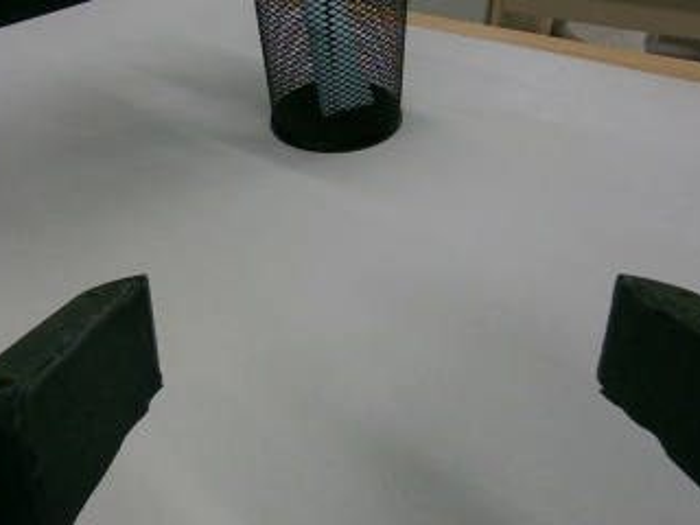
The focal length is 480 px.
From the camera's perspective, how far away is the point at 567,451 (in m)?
0.15

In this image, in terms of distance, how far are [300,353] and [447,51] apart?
300 mm

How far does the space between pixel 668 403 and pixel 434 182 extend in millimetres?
187

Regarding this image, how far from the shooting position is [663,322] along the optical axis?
0.249 feet

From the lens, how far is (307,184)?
0.833ft

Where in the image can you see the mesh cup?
(337, 75)

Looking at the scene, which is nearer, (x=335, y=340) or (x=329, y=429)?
(x=329, y=429)

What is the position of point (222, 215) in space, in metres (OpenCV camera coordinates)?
(-0.064, -0.024, 0.237)

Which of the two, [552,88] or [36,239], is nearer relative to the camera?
[36,239]

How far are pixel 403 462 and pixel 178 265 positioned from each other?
129 mm

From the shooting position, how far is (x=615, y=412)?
0.16 metres

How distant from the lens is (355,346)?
179 mm

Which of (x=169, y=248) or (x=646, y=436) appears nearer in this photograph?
(x=646, y=436)

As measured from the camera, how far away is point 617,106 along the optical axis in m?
0.31

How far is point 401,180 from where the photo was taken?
25.4 cm

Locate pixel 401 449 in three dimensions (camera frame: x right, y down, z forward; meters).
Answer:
(0.016, 0.059, 0.150)

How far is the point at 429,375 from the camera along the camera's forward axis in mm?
169

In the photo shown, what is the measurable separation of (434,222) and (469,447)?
0.11 metres
